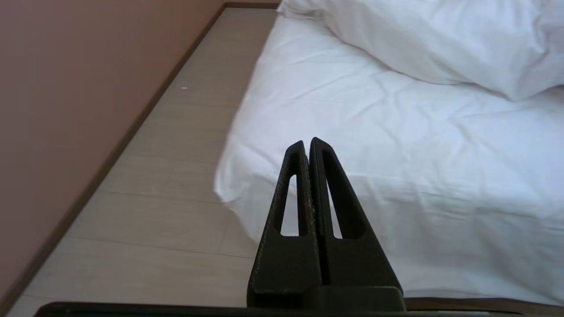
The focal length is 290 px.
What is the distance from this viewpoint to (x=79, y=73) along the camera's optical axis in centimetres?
101.5

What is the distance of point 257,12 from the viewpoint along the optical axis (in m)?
2.20

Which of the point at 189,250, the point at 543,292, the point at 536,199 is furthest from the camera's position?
the point at 189,250

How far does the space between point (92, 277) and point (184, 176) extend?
0.44 metres

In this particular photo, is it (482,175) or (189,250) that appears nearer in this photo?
(482,175)

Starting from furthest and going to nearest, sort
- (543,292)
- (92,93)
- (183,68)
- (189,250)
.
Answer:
(183,68) > (92,93) > (189,250) > (543,292)

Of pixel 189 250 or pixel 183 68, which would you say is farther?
pixel 183 68

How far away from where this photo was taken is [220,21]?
210.9 centimetres

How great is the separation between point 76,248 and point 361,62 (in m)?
1.05

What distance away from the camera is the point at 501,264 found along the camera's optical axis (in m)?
0.49

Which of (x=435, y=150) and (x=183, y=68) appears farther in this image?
(x=183, y=68)

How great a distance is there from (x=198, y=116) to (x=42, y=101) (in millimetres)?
614

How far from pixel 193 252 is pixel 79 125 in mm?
620

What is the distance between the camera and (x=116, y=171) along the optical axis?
118.5 centimetres

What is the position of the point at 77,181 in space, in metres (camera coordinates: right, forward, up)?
(-0.743, 1.044, -0.069)

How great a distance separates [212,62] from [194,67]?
11.3 centimetres

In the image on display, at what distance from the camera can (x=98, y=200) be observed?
3.584ft

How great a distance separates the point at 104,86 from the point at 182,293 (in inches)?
33.37

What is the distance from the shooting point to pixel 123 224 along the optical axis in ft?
3.34

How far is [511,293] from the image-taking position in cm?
52.1

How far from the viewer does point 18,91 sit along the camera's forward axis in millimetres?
818

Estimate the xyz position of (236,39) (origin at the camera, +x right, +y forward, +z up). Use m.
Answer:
(-0.303, 1.921, 0.821)

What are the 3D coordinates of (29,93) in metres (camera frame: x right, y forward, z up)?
(-0.743, 0.847, 0.204)
